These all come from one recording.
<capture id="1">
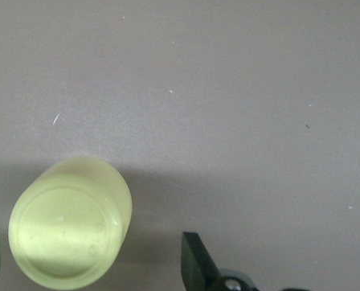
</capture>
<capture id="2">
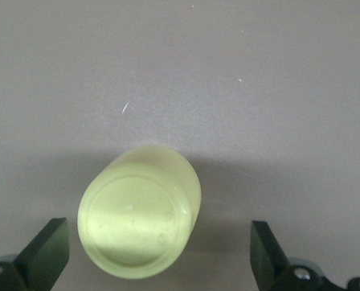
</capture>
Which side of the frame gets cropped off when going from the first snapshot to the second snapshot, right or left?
right

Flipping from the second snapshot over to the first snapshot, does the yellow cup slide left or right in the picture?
left

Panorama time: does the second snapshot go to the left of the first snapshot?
yes

